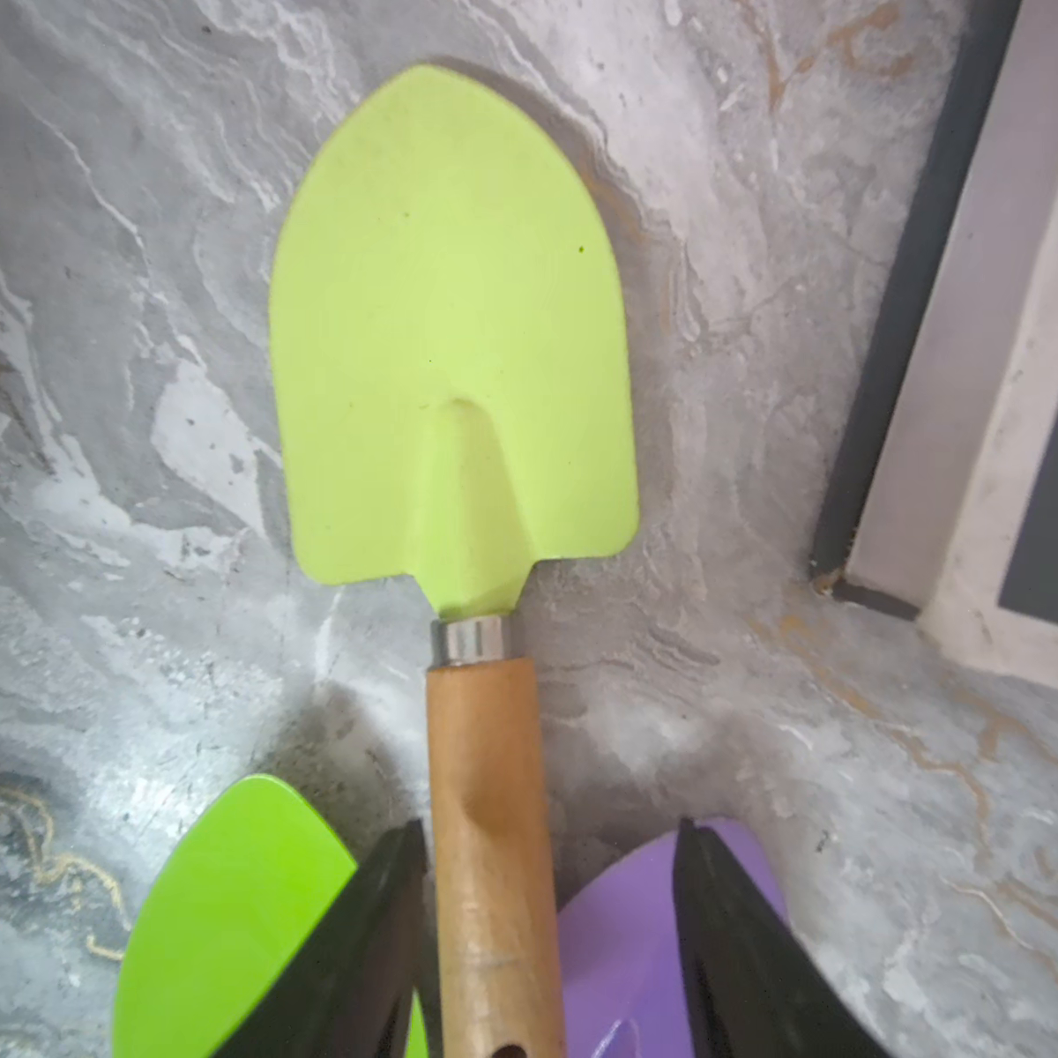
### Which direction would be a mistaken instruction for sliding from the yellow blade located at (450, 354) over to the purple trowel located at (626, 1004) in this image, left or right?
Left.

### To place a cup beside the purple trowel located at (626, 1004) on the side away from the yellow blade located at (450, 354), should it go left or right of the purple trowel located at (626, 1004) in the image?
Right.

